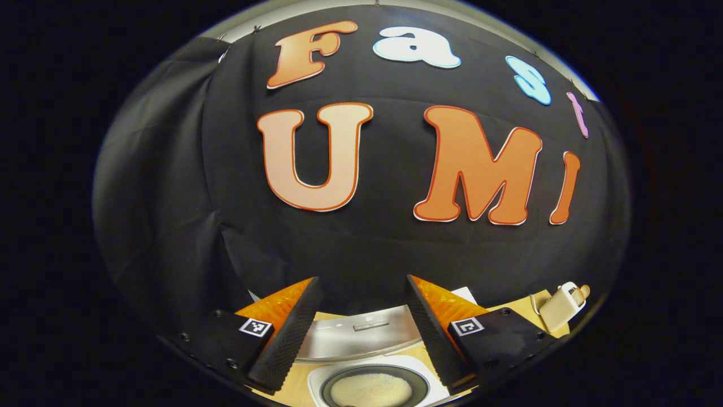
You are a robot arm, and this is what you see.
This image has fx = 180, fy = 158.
Q1. Which object, pixel x=327, y=302 or pixel x=429, y=148, has more distance to the camera? Reply in plain English.
A1. Pixel x=327, y=302.

Q2. Of pixel x=304, y=130 and pixel x=441, y=278, which is a longer way from the camera? Reply in plain English.
A2. Pixel x=441, y=278 is further.

Q3. Depth of pixel x=461, y=190 from the viewer (inches)? Reply in plain English.
A3. Its depth is about 14.0 inches.

Q4. What's the distance from my viewpoint to pixel x=489, y=123 (inches)? Reply in plain English.
A4. Roughly 11.7 inches.

